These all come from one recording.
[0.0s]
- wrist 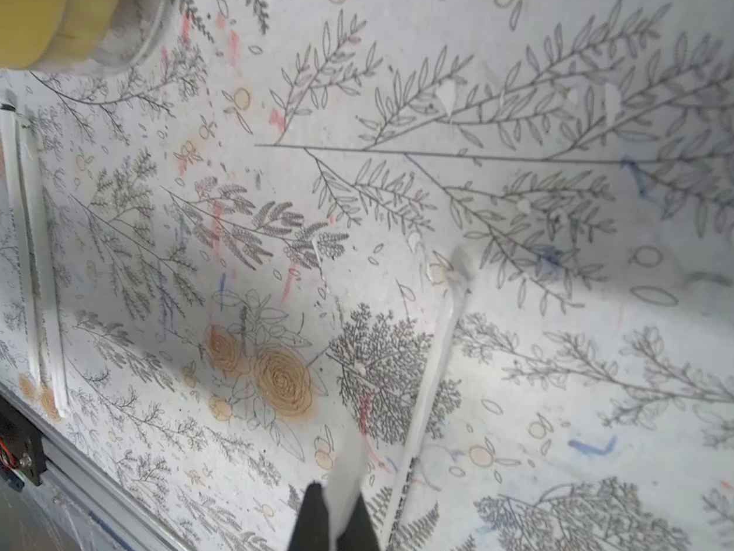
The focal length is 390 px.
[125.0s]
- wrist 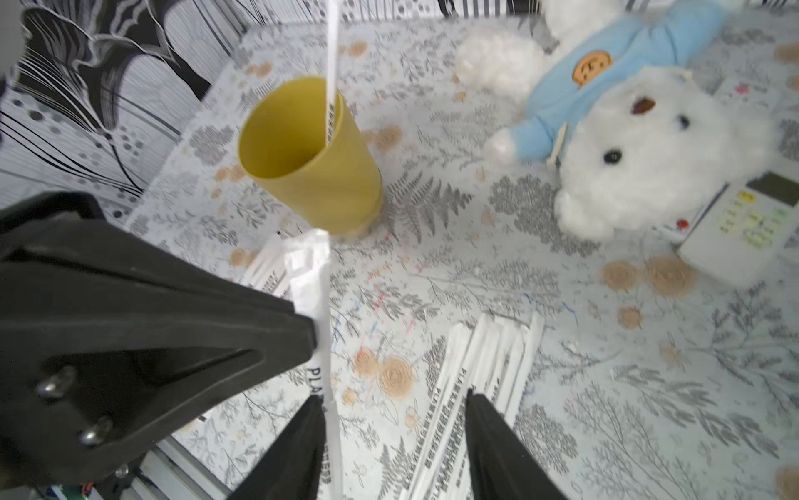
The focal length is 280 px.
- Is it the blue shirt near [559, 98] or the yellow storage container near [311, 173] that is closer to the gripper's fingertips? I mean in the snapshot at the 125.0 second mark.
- the yellow storage container
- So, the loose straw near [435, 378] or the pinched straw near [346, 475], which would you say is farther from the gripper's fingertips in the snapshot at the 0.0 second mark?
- the loose straw
